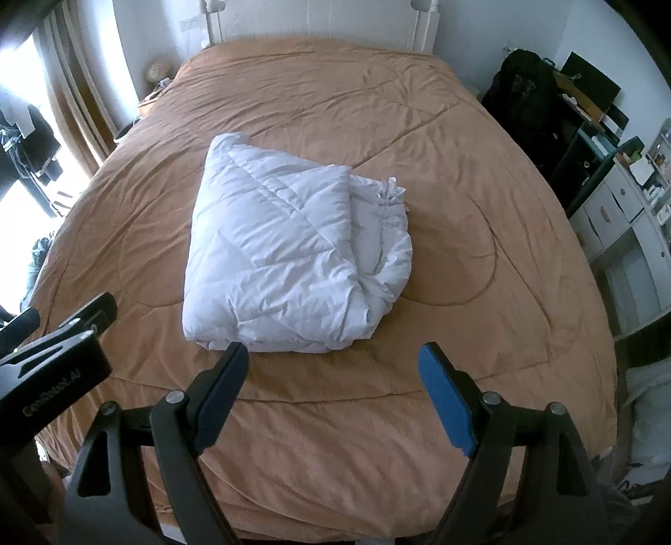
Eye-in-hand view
- Is point (122, 362) less than 500 millimeters away from where the picture was taken? Return a boolean.
= True
- Is point (123, 219) less than 800 millimeters away from where the picture was taken? Return a boolean.
= True
- Is point (470, 323) less than 600 millimeters away from where the picture was taken? Return a boolean.
= True
- Is point (339, 462) less than 600 millimeters away from where the picture was taken? Return a boolean.
= True
- Is point (180, 182) less than 740 millimeters away from where the picture was taken? Return a boolean.
= True
- Is point (423, 293) less than 800 millimeters away from where the picture was taken? Return a boolean.
= True
- Tell me the distance from the camera to point (212, 477). Answer in millimeters.
= 215
